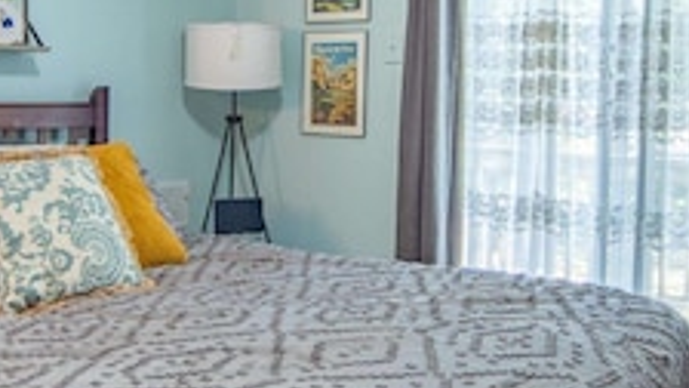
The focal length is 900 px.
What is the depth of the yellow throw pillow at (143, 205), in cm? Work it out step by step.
Opposite edges: (106, 143), (167, 266)
Actual size: about 40.1 cm
Apparent size = sqrt((167 - 106)^2 + (266 - 143)^2) = 137 px
Depth = focal length * actual size / apparent size = 900 * 40.1 / 137 = 263.4 cm
